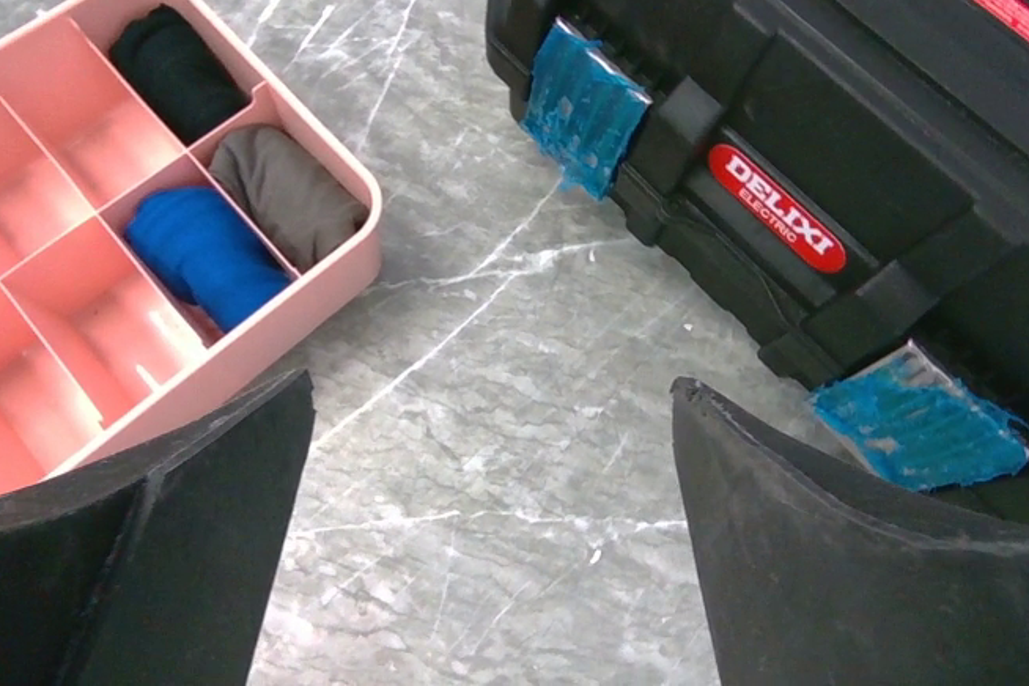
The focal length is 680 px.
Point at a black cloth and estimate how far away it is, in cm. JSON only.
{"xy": [161, 55], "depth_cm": 41.7}
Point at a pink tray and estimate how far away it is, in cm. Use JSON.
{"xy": [27, 359], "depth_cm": 41.1}
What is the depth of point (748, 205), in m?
0.327
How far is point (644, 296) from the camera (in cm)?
44.6
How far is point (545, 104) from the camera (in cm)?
37.0
